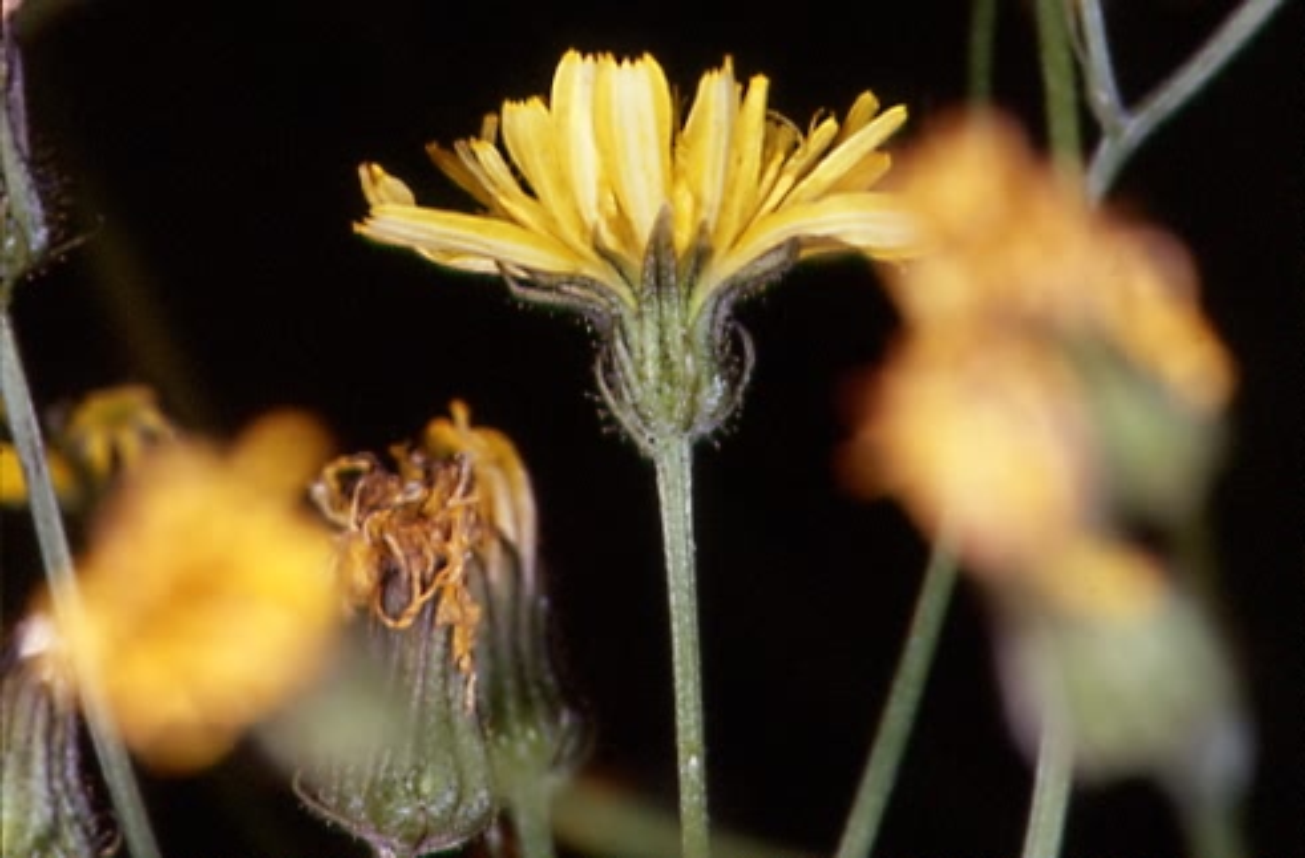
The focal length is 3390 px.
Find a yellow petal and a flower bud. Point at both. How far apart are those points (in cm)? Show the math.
Yellow petal: pixel (477, 243), depth ~ 12.2 cm
Flower bud: pixel (511, 620), depth ~ 13.4 cm
Difference across the image ~ 1.4 cm
Depth difference = 13.4 - 12.2 = 1.2 cm
Straight-line distance = sqrt(difference across the image**2 + depth difference**2) = sqrt(1.4**2 + 1.2**2) = 1.8 cm
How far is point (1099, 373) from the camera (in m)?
0.163
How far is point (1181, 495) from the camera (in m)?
0.168
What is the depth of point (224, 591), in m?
0.174
